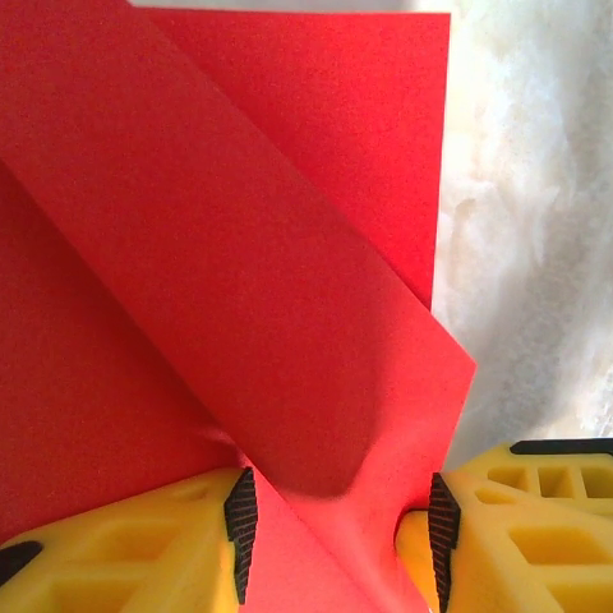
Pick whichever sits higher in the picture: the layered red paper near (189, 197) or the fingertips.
the layered red paper near (189, 197)
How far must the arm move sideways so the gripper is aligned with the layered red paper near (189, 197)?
2.1 centimeters left
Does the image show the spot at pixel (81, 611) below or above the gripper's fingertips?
below
